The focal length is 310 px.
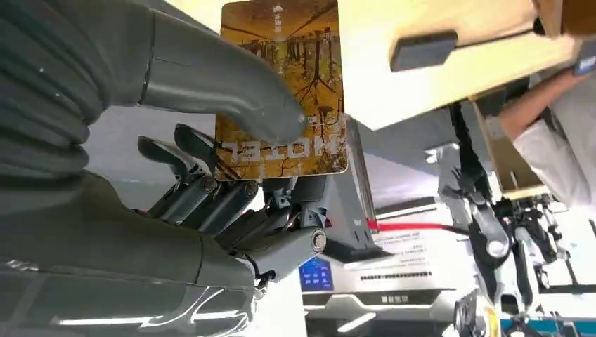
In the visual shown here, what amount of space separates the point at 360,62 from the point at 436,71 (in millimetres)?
129

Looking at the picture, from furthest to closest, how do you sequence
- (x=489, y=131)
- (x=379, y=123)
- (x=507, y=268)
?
1. (x=489, y=131)
2. (x=507, y=268)
3. (x=379, y=123)

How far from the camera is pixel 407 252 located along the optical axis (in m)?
6.610

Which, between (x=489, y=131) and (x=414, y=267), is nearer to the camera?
(x=489, y=131)

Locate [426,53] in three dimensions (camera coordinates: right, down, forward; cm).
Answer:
(15.6, -14.4, 37.0)

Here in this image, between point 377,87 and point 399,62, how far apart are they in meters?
0.083

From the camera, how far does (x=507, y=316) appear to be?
1.565m

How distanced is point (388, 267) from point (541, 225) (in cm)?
383.8

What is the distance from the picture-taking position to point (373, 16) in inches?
12.51

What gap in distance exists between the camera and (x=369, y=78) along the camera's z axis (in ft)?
1.423

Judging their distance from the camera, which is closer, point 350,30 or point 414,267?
point 350,30

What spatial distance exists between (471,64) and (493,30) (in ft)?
0.239

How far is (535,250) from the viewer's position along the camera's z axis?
3.347 meters

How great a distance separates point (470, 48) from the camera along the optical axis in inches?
15.65

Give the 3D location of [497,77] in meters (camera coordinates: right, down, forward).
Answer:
(0.324, -0.152, 0.491)

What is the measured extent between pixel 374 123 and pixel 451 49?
9.01 inches

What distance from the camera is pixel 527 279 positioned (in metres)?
1.590

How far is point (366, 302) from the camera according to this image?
6.972 m

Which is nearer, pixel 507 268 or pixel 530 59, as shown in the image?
pixel 530 59

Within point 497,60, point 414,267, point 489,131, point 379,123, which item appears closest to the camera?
point 497,60

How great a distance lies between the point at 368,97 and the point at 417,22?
0.158 m

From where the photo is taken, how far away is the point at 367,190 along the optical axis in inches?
76.85

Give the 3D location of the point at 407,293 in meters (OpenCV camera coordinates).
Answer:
(2.339, 2.650, 6.505)
